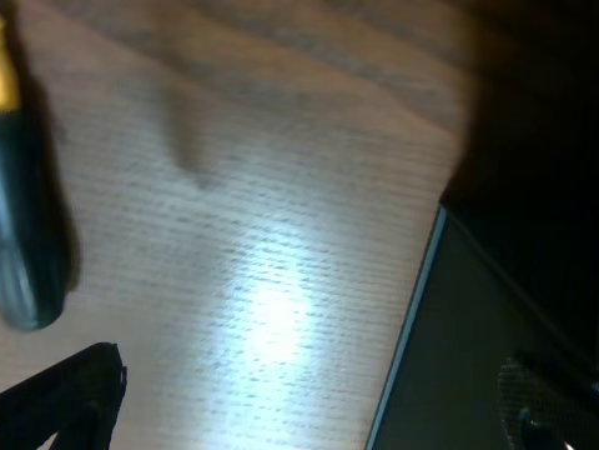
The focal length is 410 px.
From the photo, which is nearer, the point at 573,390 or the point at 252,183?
the point at 573,390

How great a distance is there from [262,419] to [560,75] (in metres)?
0.19

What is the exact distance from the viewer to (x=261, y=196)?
146mm

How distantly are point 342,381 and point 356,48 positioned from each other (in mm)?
144

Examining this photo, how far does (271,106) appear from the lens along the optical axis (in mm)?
133

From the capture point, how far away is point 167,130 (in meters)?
0.13

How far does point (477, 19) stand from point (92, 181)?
0.14m

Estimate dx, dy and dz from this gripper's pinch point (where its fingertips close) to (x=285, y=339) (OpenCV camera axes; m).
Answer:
(-0.009, 0.016, 0.082)

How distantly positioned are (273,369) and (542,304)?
12.2 centimetres

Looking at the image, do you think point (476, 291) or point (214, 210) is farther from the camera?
point (214, 210)

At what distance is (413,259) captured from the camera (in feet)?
0.53

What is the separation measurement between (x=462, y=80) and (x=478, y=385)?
9.7cm

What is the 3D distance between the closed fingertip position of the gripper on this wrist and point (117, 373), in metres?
0.04

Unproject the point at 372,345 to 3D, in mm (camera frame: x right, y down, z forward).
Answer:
(33, 54, 181)

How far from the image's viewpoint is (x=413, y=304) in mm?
168

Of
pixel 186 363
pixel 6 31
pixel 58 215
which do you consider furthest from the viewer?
pixel 186 363

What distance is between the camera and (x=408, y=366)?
6.77 inches

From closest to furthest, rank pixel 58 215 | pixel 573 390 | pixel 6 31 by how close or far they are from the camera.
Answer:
pixel 573 390, pixel 6 31, pixel 58 215

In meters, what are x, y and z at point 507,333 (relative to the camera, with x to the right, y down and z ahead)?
(0.057, 0.029, 0.108)

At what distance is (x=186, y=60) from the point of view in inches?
4.93

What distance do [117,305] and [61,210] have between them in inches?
1.72

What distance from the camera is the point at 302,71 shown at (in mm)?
128

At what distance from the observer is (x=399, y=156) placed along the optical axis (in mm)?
142

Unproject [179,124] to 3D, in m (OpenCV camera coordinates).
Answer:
(-0.039, -0.033, 0.134)

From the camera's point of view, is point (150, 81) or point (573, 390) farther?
point (150, 81)

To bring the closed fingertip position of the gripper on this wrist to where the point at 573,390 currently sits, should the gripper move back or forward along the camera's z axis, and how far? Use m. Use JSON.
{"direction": "back", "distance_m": 0.025}

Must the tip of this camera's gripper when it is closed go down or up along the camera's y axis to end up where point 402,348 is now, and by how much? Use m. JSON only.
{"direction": "down", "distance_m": 0.021}
